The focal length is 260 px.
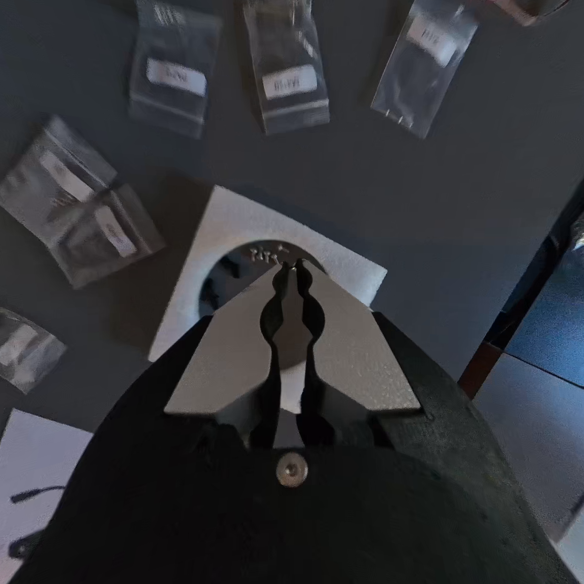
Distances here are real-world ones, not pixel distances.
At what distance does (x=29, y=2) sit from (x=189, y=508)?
23.3cm

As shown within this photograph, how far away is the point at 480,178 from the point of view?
0.17 metres

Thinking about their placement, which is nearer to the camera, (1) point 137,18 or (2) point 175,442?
(2) point 175,442

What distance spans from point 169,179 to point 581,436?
38.7 cm

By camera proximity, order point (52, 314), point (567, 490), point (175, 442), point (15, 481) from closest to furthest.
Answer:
point (175, 442)
point (52, 314)
point (15, 481)
point (567, 490)

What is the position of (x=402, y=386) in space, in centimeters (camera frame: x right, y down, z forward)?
(3.0, 2.5, 7.0)

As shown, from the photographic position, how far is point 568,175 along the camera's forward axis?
174mm

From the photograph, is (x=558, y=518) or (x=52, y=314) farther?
(x=558, y=518)

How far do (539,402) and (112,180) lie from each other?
0.35 meters

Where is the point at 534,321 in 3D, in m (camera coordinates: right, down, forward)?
(0.187, 0.022, 0.199)

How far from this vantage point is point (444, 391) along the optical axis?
6.9cm

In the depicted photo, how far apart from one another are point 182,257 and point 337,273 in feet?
0.33

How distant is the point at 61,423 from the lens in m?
0.19

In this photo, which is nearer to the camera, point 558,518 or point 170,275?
point 170,275

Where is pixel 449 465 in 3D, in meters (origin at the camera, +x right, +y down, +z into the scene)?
(0.033, 0.036, 0.054)

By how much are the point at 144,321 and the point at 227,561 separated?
162 mm

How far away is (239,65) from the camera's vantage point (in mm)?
145

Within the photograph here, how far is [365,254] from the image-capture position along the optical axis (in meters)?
0.18

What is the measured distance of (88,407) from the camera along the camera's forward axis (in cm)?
18.5

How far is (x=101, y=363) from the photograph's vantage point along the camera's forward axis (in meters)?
0.18

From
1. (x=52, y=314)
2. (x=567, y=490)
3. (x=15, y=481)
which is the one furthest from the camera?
(x=567, y=490)

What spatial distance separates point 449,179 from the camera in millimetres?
169

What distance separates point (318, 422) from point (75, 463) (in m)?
0.18
